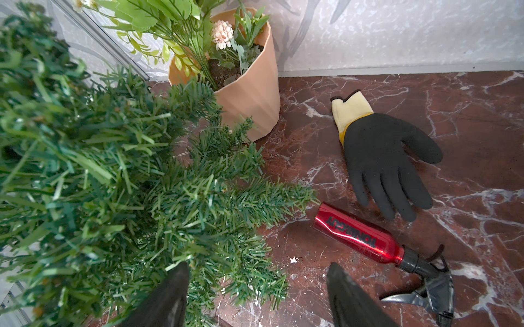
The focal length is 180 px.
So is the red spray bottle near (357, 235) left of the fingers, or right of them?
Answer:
Right.
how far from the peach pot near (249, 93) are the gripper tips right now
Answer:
26 centimetres.
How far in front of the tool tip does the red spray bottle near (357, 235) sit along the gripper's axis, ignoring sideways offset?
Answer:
14 centimetres.
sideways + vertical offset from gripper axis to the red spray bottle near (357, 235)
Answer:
Right: 15 centimetres and down: 12 centimetres.
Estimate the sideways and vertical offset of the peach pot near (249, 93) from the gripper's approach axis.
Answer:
Left: 1 centimetre and up: 5 centimetres.
